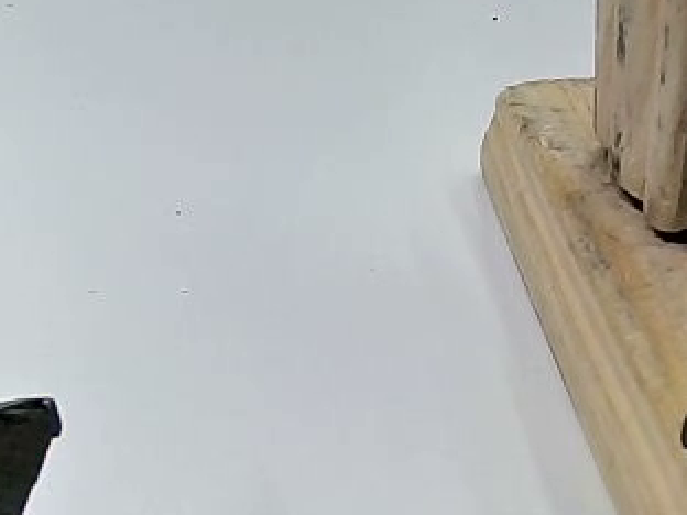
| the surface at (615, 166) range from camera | 156 mm. |
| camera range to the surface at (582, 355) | 131 mm. |
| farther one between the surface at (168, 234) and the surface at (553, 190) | The surface at (168, 234). |
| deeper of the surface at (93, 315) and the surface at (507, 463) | The surface at (93, 315). |
